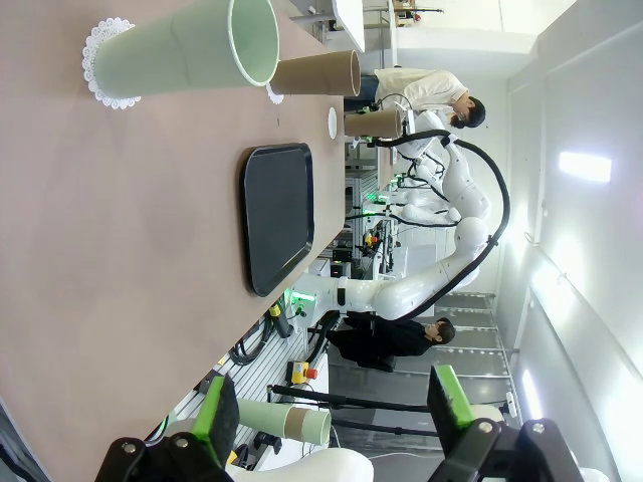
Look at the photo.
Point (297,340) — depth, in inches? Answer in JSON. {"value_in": 52.0}
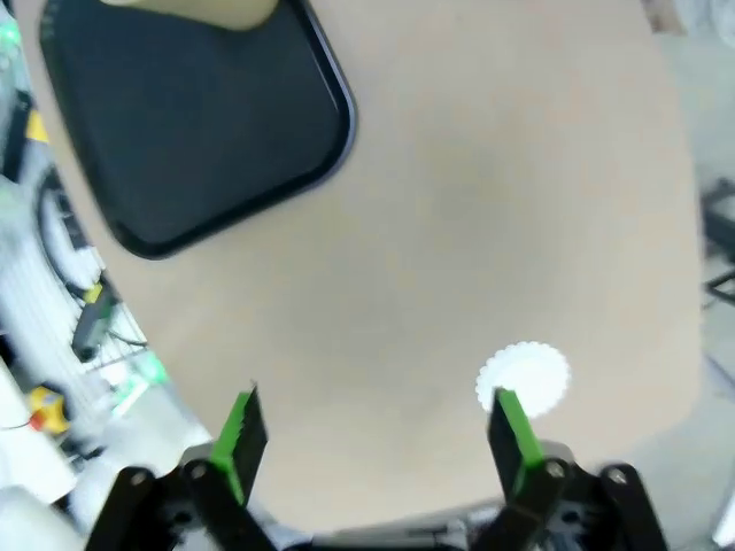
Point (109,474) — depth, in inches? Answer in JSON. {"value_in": 17.5}
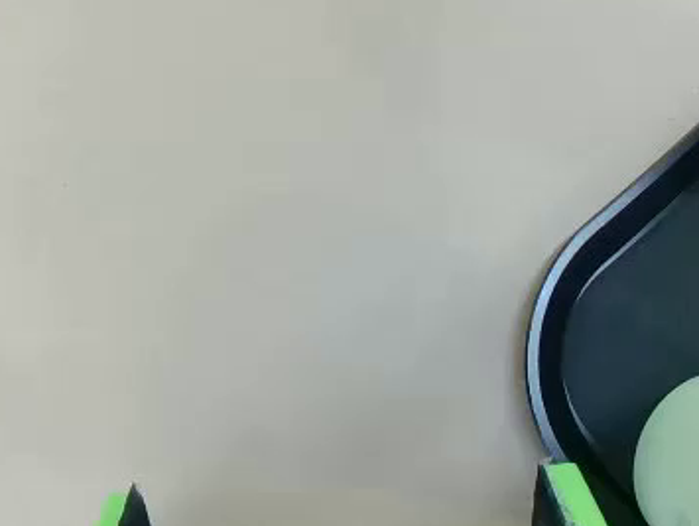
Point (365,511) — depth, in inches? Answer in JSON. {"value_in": 9.3}
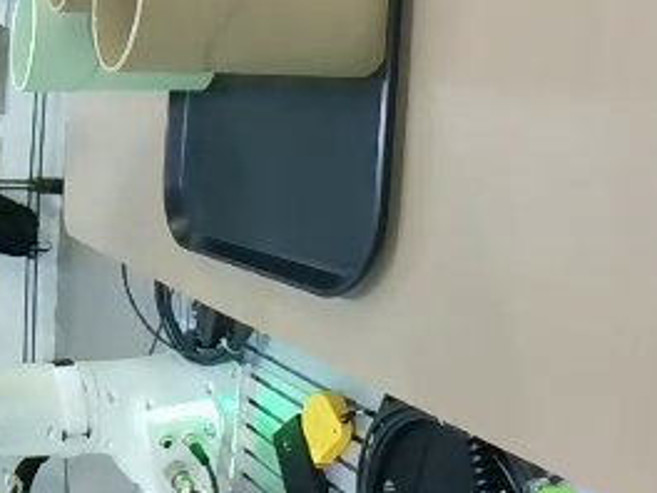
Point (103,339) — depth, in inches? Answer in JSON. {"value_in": 150.6}
